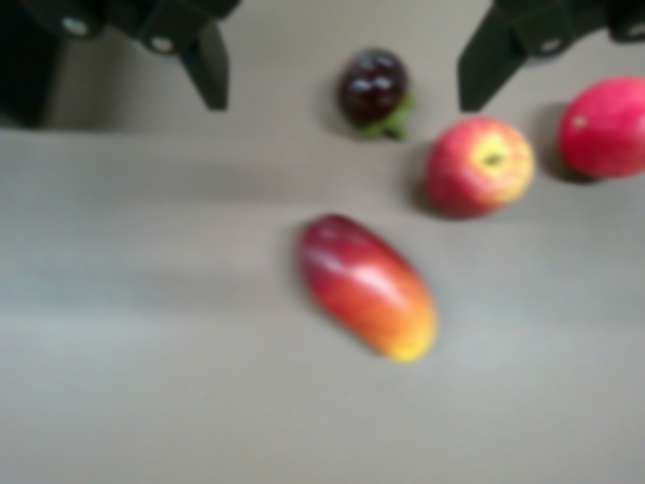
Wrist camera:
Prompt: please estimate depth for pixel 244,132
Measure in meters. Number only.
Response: 0.326

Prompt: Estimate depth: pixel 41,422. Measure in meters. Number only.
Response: 0.278

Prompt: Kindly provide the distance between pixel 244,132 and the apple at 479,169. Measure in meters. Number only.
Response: 0.187

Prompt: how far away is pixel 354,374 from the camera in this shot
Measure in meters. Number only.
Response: 0.294

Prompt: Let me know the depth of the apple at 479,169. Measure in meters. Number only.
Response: 0.264

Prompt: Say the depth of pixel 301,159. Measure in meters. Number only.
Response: 0.324

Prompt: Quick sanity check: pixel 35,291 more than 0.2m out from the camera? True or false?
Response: true

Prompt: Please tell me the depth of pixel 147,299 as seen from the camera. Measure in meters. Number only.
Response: 0.297

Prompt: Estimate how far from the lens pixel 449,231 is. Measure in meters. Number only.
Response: 0.318

